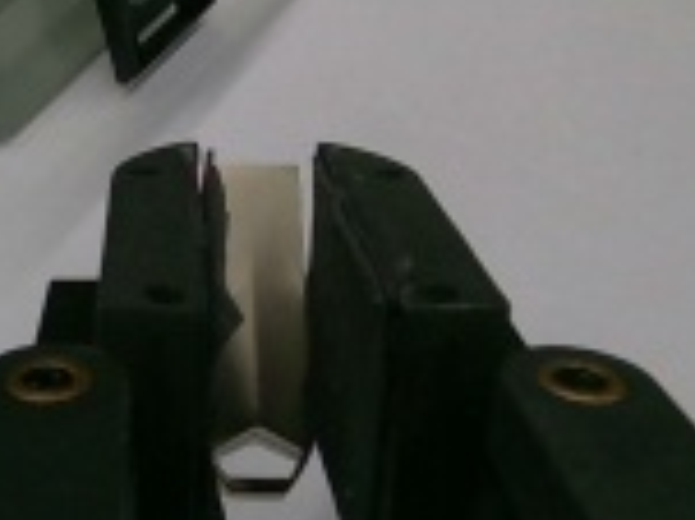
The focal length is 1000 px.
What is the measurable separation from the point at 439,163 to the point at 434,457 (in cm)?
11.0

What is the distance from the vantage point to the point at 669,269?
172 millimetres

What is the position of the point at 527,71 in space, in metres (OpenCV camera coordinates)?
(0.033, -0.036, 0.195)

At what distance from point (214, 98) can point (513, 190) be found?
0.182 feet

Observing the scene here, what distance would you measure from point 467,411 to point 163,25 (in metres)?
0.132

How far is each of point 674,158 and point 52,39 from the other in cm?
11.1

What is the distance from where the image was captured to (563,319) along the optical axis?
0.163m

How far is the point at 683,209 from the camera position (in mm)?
179

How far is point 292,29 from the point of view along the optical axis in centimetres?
19.5

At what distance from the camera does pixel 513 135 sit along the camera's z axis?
18.5cm

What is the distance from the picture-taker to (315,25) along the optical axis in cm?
19.6

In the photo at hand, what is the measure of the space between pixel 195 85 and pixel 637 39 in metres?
0.087

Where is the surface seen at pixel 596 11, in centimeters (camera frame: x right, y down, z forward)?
(4.8, -5.0, 20.7)

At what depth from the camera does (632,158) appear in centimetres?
18.5

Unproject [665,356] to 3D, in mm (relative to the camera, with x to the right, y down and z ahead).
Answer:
(47, 15, 162)

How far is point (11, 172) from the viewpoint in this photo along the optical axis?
167 millimetres

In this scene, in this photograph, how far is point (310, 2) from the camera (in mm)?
201
